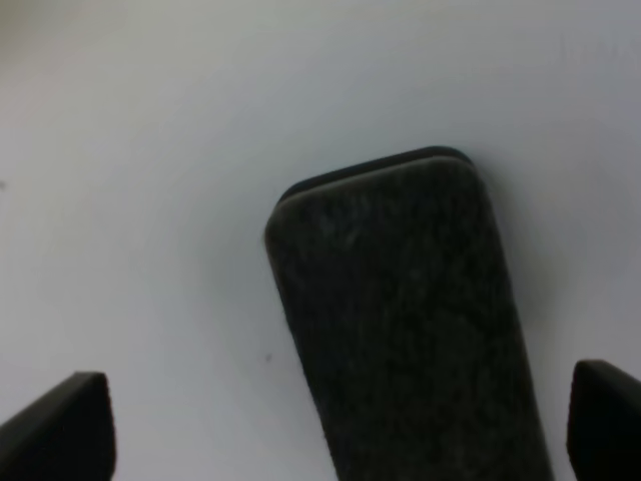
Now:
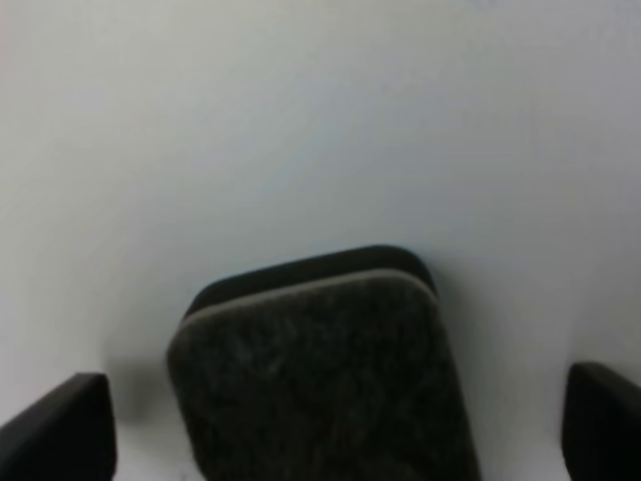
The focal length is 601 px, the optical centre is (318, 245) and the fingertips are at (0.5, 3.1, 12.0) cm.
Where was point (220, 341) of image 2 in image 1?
[308, 218]
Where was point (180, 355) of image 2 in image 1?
[276, 231]
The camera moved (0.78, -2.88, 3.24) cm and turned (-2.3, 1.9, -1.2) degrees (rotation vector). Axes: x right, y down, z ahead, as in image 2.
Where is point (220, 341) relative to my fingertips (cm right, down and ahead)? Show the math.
Same point in image 1: (308, 218)
Lens distortion: small
Without the rotation = (308, 218) rotated by (2.3, -1.9, 1.2) degrees = (289, 193)
Parallax in y = 193 - 341 = -148 px
Pixels from centre = 193 - 245 = -52 px
Depth = (focal length * move down - pixels from centre * move ahead) / parallax = (601 * (-2.88) - (-52) * 3.24) / (-148) = (-1730.88 - (-168.48)) / (-148) = -1562.4 / (-148) = 10.6 cm
Right of the camera = (x - centre x) * depth / focal length = (220 - 318) * 10.6 / 601 = -1.7 cm
Down from the camera = (y - centre y) * depth / focal length = (341 - 245) * 10.6 / 601 = 1.7 cm
From the fingertips = (right, down, depth) - fingertips = (-1.7, 1.7, 10.6) - (0.5, 3.1, 12.0) = (-2.2, -1.4, -1.4) cm
Between the fingers? no
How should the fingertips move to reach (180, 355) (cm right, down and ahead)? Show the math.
Same point in image 1: (276, 231)
Lens distortion: small
Without the rotation = (276, 231) rotated by (2.3, -1.9, 1.2) degrees = (256, 206)
Parallax in y = 206 - 355 = -149 px
Pixels from centre = 206 - 245 = -39 px
Depth = (focal length * move down - pixels from centre * move ahead) / parallax = (601 * (-2.88) - (-39) * 3.24) / (-149) = (-1730.88 - (-126.36)) / (-149) = -1604.52 / (-149) = 10.8 cm
Right of the camera = (x - centre x) * depth / focal length = (180 - 318) * 10.8 / 601 = -2.5 cm
Down from the camera = (y - centre y) * depth / focal length = (355 - 245) * 10.8 / 601 = 2.0 cm
From the fingertips = (right, down, depth) - fingertips = (-2.5, 2.0, 10.8) - (0.5, 3.1, 12.0) = (-3.0, -1.1, -1.2) cm
Between the fingers? maybe
